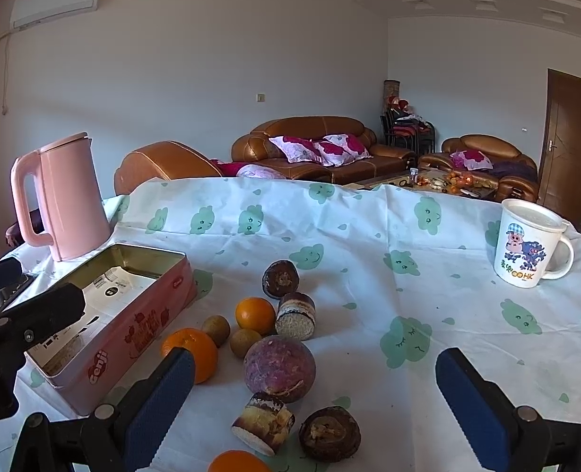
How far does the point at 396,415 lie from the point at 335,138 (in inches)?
124.39

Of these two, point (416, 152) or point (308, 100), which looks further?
point (416, 152)

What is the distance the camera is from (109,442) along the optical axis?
0.05m

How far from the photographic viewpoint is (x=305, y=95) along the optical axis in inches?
125.86

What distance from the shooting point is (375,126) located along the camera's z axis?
13.695 ft

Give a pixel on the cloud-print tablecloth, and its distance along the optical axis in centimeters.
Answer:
(454,319), 24.8 centimeters

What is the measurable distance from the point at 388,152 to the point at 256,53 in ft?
6.43

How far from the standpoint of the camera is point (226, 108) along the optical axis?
2626 millimetres

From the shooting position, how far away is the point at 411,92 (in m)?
3.89

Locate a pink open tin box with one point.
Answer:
(123, 310)

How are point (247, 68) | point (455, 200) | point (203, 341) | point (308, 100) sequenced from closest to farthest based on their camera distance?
1. point (203, 341)
2. point (455, 200)
3. point (247, 68)
4. point (308, 100)

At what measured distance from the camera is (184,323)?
270 millimetres

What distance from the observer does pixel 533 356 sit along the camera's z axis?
184mm

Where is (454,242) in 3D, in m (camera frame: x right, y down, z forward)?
(0.246, 0.005, 0.388)

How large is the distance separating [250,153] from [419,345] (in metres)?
2.58

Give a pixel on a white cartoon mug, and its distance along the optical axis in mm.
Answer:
[529,243], 261 mm

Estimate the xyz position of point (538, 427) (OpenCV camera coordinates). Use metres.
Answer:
(0.064, 0.048, 0.041)

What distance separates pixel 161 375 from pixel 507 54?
15.530 ft

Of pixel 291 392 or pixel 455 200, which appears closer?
pixel 291 392

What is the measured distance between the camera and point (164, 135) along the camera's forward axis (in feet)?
7.55

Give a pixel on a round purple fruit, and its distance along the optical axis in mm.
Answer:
(280, 369), 168 mm
